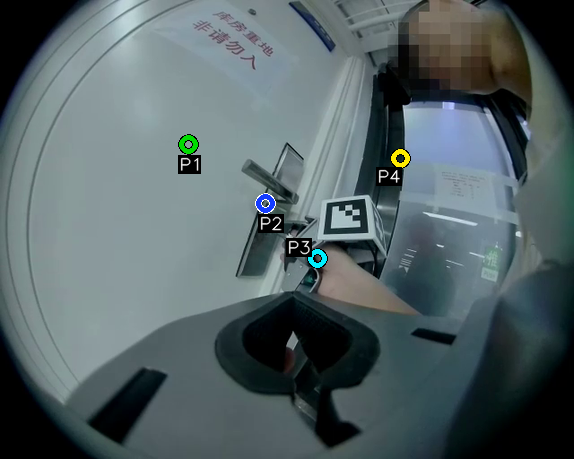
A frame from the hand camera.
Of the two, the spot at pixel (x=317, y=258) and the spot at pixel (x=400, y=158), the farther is the spot at pixel (x=400, y=158).
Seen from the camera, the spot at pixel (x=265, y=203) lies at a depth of 0.288 meters.
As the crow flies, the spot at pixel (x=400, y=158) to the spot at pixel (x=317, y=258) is 0.801 meters.
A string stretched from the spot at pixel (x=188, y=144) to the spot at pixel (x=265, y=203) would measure 0.182 meters.
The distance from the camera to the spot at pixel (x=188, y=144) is 0.166 meters.
